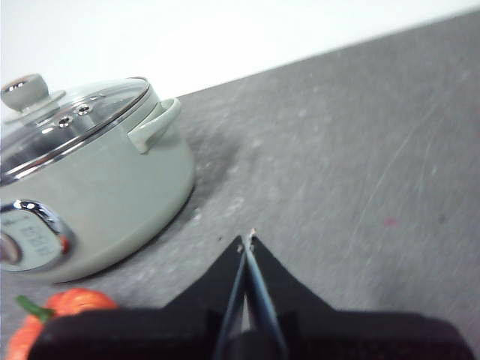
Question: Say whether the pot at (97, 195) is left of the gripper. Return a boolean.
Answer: true

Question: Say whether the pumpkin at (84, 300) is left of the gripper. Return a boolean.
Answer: true

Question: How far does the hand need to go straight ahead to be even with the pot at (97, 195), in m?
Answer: The forward distance from the fingertips along the tool axis to the pot at (97, 195) is 0.167 m.

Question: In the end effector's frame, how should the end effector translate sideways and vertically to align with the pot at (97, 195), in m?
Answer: In the gripper's frame, pointing the fingers straight at the pot at (97, 195) calls for a shift of 0.134 m to the left and 0.053 m down.

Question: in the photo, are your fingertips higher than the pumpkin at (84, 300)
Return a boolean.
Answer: True.

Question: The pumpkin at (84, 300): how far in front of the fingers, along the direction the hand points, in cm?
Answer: Ignoring sideways offset, the pumpkin at (84, 300) is ahead of the fingertips along the approach axis by 9.4 cm.

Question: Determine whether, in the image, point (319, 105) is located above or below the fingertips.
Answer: Point (319, 105) appears above the fingertips in the image.

